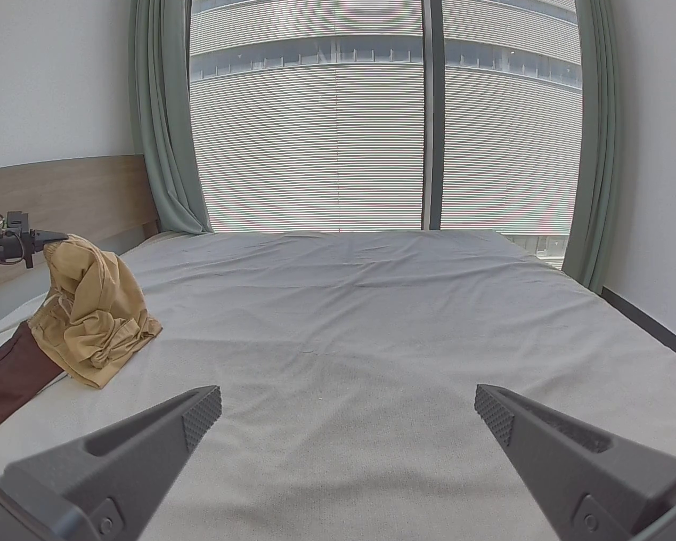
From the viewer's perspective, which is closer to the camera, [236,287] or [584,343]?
[584,343]

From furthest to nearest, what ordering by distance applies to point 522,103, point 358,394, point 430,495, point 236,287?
1. point 522,103
2. point 236,287
3. point 358,394
4. point 430,495

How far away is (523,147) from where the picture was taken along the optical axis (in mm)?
1264

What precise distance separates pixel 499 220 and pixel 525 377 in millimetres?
1269

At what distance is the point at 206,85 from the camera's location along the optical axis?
127.4cm

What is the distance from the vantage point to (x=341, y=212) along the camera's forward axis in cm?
155.6

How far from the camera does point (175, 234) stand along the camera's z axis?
1.400 meters

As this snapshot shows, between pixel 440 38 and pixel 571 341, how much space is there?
1.468 metres

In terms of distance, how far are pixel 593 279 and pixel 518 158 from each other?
88.3cm

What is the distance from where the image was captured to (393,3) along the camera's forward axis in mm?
1117

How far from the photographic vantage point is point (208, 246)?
1241 millimetres

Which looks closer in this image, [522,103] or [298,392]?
[298,392]

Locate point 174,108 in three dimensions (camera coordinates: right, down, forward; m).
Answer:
(-0.881, -0.843, 1.193)

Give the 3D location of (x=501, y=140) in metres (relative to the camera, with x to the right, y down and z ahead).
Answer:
(0.898, -0.701, 1.266)

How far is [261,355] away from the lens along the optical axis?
0.537 m

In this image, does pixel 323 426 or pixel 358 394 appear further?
pixel 358 394

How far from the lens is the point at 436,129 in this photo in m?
1.261

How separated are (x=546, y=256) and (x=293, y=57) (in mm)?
1918

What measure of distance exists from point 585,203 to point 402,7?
1539 millimetres

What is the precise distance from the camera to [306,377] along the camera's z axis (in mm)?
482

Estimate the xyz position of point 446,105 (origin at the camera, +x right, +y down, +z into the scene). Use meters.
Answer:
(0.563, -0.851, 1.226)

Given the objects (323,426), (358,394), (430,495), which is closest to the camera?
(430,495)

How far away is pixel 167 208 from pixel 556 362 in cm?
173.3
